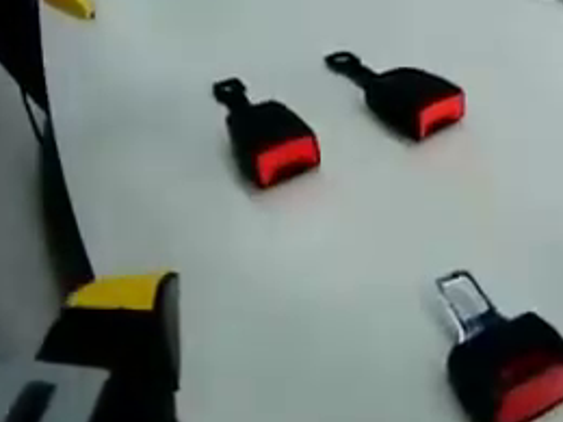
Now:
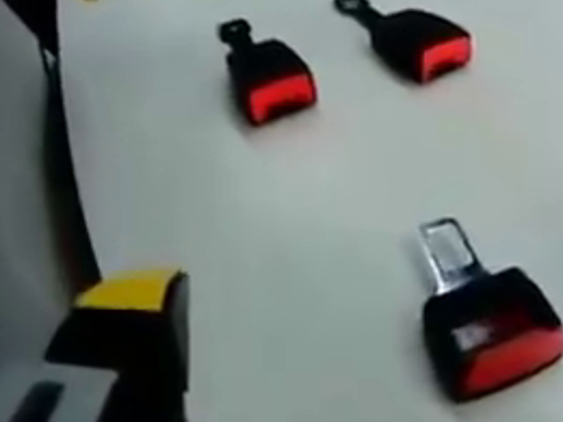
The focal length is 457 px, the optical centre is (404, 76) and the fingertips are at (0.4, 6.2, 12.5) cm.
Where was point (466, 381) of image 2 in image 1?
[495, 418]
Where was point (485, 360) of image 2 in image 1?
[511, 398]
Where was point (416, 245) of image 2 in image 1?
[435, 299]
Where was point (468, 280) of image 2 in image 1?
[486, 326]
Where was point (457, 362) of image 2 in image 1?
[486, 402]
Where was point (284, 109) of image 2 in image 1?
[290, 171]
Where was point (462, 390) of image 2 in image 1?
out of view
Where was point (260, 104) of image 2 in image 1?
[267, 167]
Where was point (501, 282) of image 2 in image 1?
[518, 326]
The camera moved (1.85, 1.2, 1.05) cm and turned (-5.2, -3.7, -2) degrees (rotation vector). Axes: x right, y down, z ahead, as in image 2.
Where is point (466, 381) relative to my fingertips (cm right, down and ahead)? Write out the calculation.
Match in image 1: (495, 418)
Lens distortion: too large to triangulate
Depth by eye ≈ 14.2 cm
Right of the camera ≈ 2.3 cm
Down from the camera ≈ 11.4 cm
Offset = (right, down, depth) − fingertips = (2.3, 11.4, 14.2) − (0.4, 6.2, 12.5) = (1.9, 5.2, 1.7) cm
Between the fingers? no
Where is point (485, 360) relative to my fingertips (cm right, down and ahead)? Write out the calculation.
Match in image 1: (511, 398)
Lens distortion: too large to triangulate
Depth by eye ≈ 14.3 cm
Right of the camera ≈ 3.0 cm
Down from the camera ≈ 10.5 cm
Offset = (right, down, depth) − fingertips = (3.0, 10.5, 14.3) − (0.4, 6.2, 12.5) = (2.6, 4.3, 1.8) cm
Between the fingers? no
